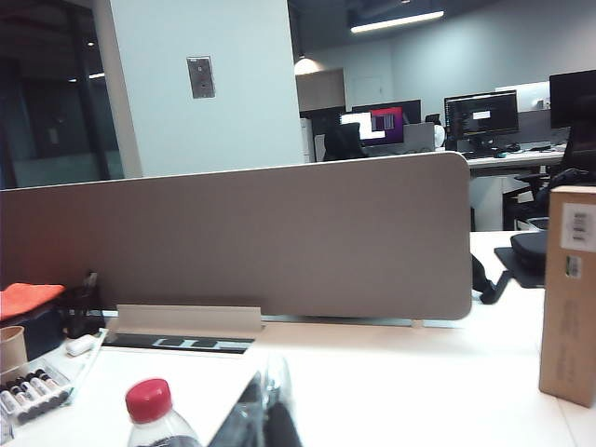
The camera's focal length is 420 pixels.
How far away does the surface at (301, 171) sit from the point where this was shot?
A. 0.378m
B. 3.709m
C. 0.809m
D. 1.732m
C.
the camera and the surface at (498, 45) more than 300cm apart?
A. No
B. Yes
B.
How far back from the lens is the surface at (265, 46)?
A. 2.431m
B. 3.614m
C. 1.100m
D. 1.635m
A.
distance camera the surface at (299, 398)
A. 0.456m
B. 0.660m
B.
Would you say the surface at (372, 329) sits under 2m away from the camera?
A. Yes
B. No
A.
